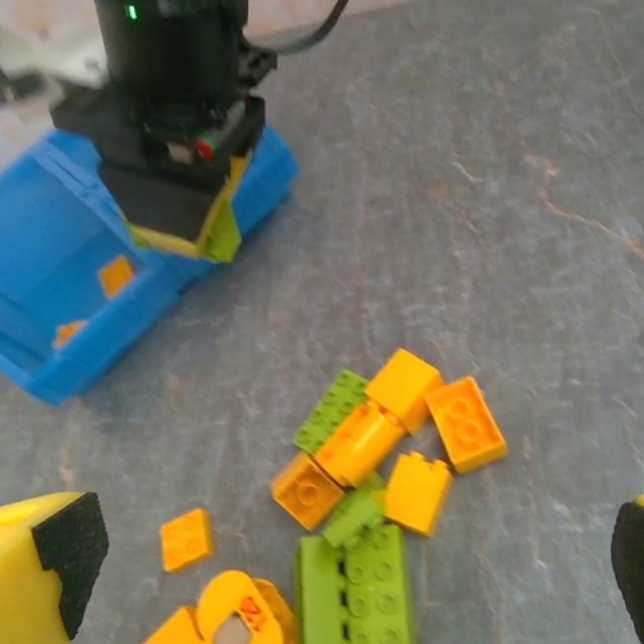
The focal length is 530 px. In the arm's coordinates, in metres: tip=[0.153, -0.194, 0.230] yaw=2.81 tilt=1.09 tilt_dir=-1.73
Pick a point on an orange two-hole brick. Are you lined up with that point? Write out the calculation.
Orange two-hole brick: at (474, 442)
Where the gripper would land if it went straight down: (503, 632)
Error right in the picture ~ 0.000 m
Error up in the picture ~ 0.095 m
Picture right, in the arm's axes = (cos(yaw), sin(yaw)) = (cos(2.81), sin(2.81)) = (-0.946, 0.326)
Picture up, in the arm's axes = (-sin(yaw), cos(yaw)) = (-0.326, -0.946)
Move = error right * picture right + error up * picture up = 0.000 * (-0.946, 0.326) + 0.095 * (-0.326, -0.946) = (-0.031, -0.090) m
Target = tip + move = (0.153, -0.194) + (-0.031, -0.090) = (0.122, -0.284) m
Distance to move = sqrt((-0.031)**2 + (-0.090)**2) = 0.095 m
Lined up (within 0.02 m)? 0.095 >= 0.02, so no
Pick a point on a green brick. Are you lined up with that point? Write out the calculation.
Green brick: at (346, 392)
Where the gripper would land if it went straight down: (503, 632)
Error right in the picture ~ -0.084 m
Error up in the picture ~ 0.148 m
Picture right, in the arm's axes = (cos(yaw), sin(yaw)) = (cos(2.81), sin(2.81)) = (-0.946, 0.326)
Picture up, in the arm's axes = (-sin(yaw), cos(yaw)) = (-0.326, -0.946)
Move = error right * picture right + error up * picture up = -0.084 * (-0.946, 0.326) + 0.148 * (-0.326, -0.946) = (0.031, -0.167) m
Target = tip + move = (0.153, -0.194) + (0.031, -0.167) = (0.184, -0.361) m
Distance to move = sqrt(0.031**2 + (-0.167)**2) = 0.170 m
Lined up (within 0.02 m)? 0.170 >= 0.02, so no
